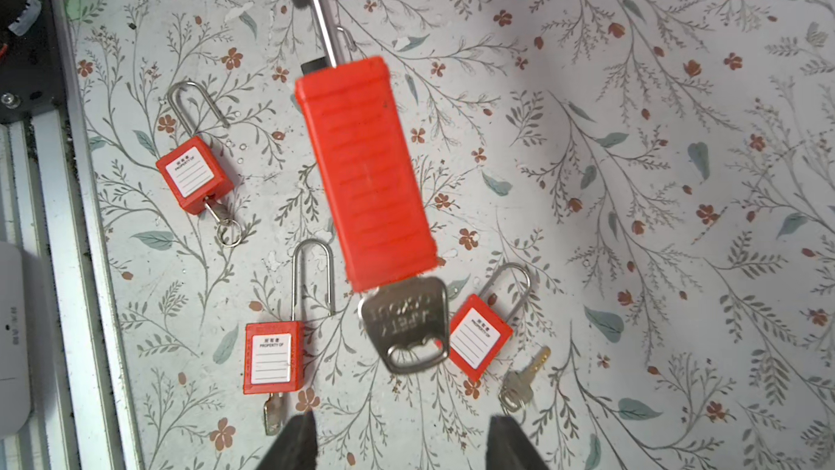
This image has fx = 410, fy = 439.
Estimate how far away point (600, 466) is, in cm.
29.6
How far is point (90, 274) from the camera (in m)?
0.327
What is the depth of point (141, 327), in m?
0.313
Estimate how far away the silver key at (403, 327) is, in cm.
10.0
